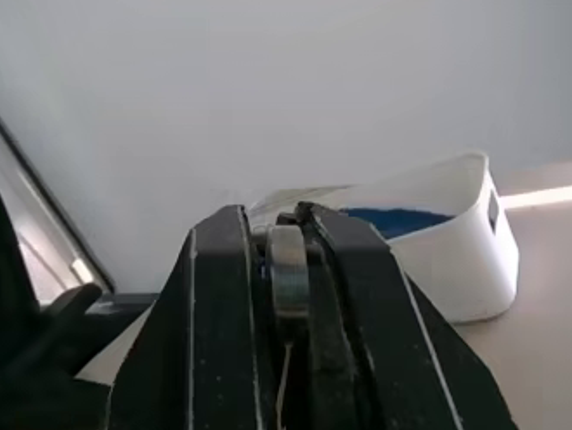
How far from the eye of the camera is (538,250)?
0.533m

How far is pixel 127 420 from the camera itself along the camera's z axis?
0.203 ft

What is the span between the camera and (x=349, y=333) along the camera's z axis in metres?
0.069

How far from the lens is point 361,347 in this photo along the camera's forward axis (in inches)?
2.62

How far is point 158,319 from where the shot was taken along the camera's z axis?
7.2 cm

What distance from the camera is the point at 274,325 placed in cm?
7.2

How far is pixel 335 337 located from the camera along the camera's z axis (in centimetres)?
6.9

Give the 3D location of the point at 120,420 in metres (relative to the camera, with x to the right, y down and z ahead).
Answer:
(-0.015, 0.019, 0.062)

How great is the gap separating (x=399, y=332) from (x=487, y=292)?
16.86 inches

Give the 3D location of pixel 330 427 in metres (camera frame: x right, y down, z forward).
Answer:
(0.004, 0.019, 0.064)

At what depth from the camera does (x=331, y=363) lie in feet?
0.220

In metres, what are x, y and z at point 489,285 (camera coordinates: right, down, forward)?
(0.133, 0.045, 0.475)

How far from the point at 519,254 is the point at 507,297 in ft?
0.235

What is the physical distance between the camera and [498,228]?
0.489 m
